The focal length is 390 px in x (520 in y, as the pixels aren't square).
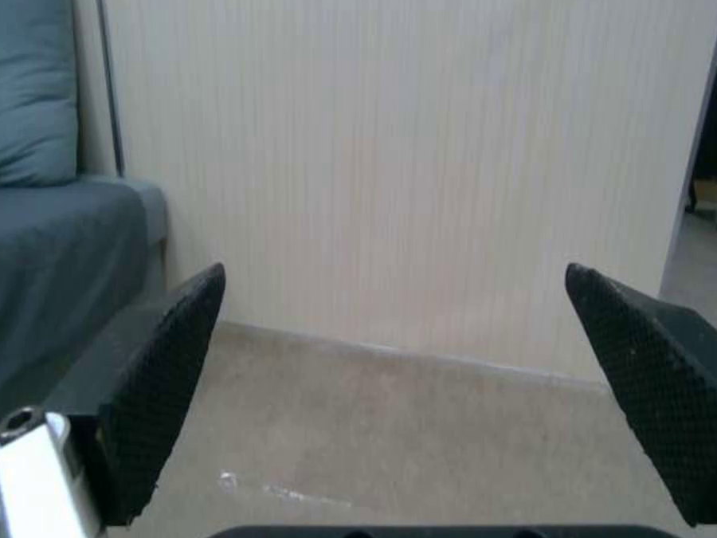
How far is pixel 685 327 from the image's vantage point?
8.5 cm

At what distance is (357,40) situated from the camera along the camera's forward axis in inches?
32.88

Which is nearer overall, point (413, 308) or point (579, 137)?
point (579, 137)

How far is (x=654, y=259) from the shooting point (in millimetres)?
842

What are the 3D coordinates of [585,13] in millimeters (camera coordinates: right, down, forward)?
(440, -370, 743)

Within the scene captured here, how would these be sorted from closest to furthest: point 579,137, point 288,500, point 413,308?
point 288,500
point 579,137
point 413,308

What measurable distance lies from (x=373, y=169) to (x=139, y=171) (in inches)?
24.39

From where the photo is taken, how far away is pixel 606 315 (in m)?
0.101

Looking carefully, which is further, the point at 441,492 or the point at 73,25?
the point at 73,25

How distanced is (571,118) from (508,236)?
0.222 metres

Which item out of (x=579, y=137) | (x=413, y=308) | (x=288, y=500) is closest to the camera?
(x=288, y=500)

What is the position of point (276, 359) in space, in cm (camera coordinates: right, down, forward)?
(-20.0, 16.5, 95.3)

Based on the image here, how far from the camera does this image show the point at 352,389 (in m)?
0.883

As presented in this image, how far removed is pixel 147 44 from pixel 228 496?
799 millimetres

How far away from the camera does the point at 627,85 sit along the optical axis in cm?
76.9

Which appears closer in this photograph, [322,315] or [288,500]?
[288,500]

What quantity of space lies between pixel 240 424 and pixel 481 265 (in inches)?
23.31

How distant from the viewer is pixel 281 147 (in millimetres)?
931

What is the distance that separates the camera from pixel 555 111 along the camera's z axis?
804 mm

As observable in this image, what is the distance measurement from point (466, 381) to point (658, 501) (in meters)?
0.386

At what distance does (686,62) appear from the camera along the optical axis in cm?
74.2

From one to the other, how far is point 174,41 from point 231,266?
0.428 meters

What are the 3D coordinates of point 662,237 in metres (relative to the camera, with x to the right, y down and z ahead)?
(0.656, -0.052, 0.828)
